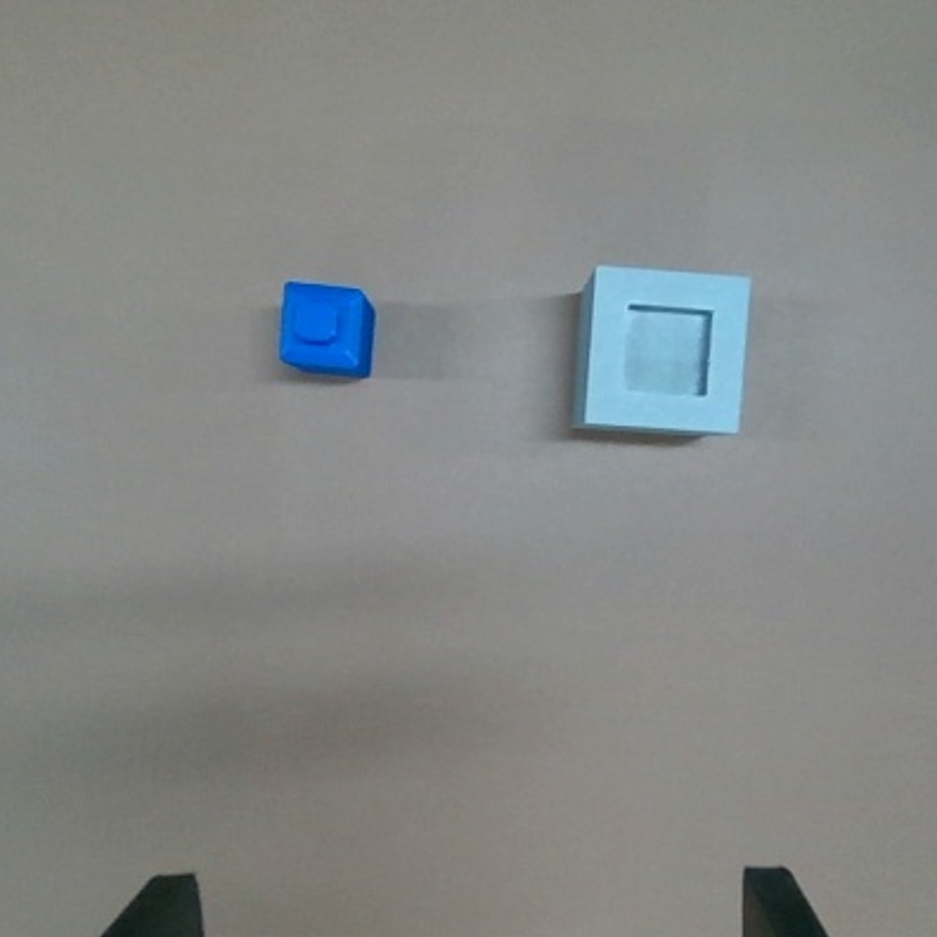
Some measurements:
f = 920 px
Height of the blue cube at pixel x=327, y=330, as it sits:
8 cm
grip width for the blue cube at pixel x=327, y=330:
5 cm
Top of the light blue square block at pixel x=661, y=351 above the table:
8 cm
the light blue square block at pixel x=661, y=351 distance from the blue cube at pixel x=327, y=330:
19 cm
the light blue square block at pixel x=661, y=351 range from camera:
53 cm
